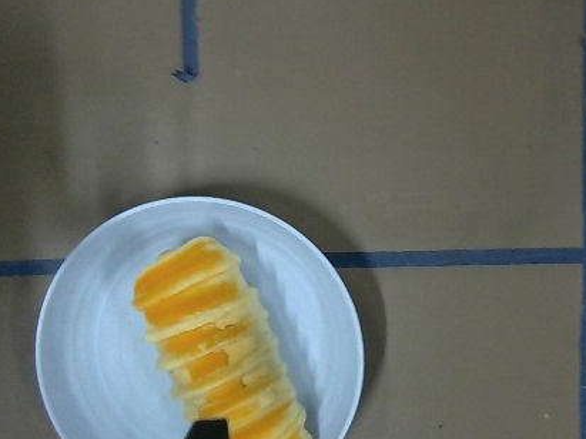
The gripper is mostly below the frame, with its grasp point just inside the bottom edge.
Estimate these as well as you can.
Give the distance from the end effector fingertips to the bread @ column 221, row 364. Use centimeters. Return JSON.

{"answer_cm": 24.4}

